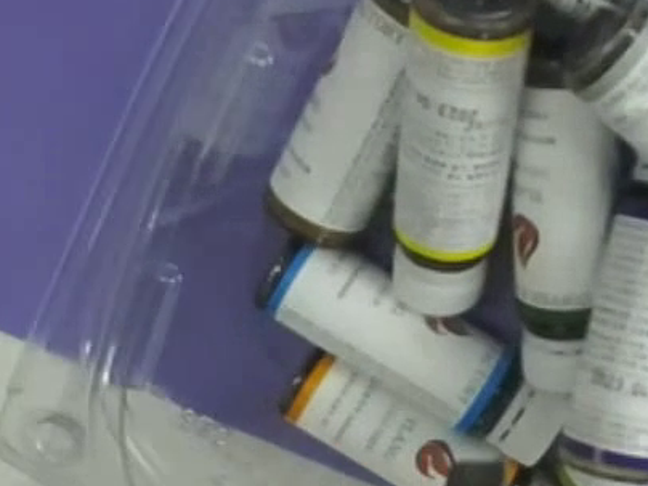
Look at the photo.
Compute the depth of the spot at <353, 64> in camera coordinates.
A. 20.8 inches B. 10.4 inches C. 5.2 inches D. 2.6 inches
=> B
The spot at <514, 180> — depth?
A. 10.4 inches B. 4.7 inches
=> A
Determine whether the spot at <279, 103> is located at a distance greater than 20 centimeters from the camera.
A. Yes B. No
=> A
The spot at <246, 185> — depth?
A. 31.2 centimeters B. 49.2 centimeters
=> A
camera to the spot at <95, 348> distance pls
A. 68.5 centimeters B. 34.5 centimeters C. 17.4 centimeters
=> B
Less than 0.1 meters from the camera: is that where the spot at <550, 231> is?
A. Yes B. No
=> B
